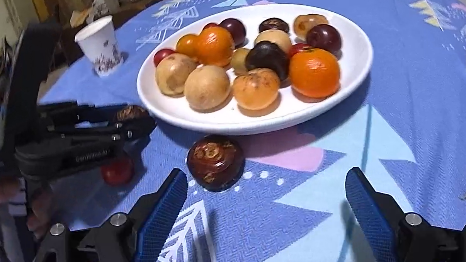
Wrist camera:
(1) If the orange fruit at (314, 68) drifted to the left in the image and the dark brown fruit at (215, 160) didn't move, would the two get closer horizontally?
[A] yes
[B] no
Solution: [A]
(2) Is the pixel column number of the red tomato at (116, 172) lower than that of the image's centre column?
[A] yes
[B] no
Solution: [A]
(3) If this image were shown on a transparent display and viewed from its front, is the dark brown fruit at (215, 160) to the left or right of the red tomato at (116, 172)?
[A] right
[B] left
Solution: [A]
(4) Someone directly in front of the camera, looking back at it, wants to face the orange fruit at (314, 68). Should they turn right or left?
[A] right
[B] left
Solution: [B]
